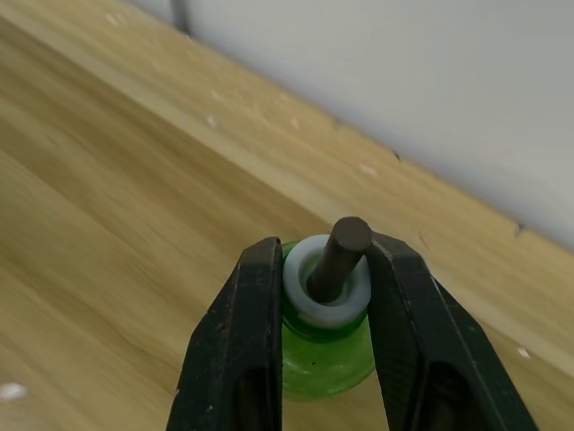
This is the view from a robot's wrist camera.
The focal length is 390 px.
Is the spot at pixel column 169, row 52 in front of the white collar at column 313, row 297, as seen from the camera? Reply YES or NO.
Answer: NO
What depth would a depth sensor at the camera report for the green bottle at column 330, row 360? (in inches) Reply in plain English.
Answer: The green bottle at column 330, row 360 has a depth from the camera of 3.7 inches.
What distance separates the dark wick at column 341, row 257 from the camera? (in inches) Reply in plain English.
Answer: Measured from the camera, the dark wick at column 341, row 257 is 2.9 inches away.
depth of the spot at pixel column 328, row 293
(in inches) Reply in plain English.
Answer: The distance between the lens and the spot at pixel column 328, row 293 is 3.3 inches.
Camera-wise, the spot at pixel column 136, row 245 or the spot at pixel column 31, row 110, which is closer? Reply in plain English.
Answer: Of the spot at pixel column 136, row 245 and the spot at pixel column 31, row 110, the lower depth value goes to the spot at pixel column 136, row 245.
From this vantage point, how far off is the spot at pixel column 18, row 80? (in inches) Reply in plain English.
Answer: The camera's distance to the spot at pixel column 18, row 80 comes out to 7.9 inches.
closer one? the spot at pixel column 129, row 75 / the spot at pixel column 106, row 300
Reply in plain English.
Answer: Between the spot at pixel column 129, row 75 and the spot at pixel column 106, row 300, the one more in the foreground is the spot at pixel column 106, row 300.
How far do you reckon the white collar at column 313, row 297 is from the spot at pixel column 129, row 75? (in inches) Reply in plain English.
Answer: Measured point to point, the white collar at column 313, row 297 and the spot at pixel column 129, row 75 are 7.2 inches apart.
